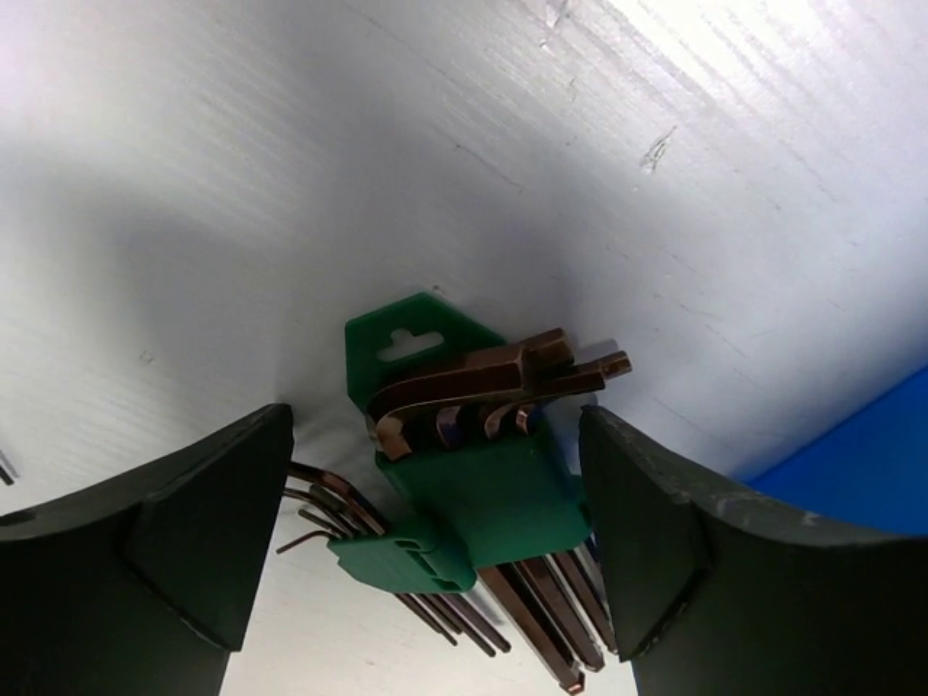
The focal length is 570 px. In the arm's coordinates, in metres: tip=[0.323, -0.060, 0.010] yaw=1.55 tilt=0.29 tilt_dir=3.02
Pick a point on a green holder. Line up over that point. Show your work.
Green holder: pixel (500, 500)
Where the gripper would land: (432, 417)
Gap right in the picture ≈ 0.017 m
Gap up in the picture ≈ -0.020 m
Picture right, in the arm's axes = (cos(yaw), sin(yaw)) = (cos(1.55), sin(1.55)) = (0.021, 1.000)
Picture up, in the arm's axes = (-sin(yaw), cos(yaw)) = (-1.000, 0.021)
Move = gap right × picture right + gap up × picture up = 0.017 × (0.021, 1.000) + (-0.020) × (-1.000, 0.021) = (0.020, 0.017) m
Target = tip + move = (0.323, -0.060) + (0.020, 0.017) = (0.343, -0.043) m
Distance to move = √(0.020² + 0.017²) = 0.026 m
Lined up before moving (within 0.02 m)? 0.026 ≥ 0.02, so no
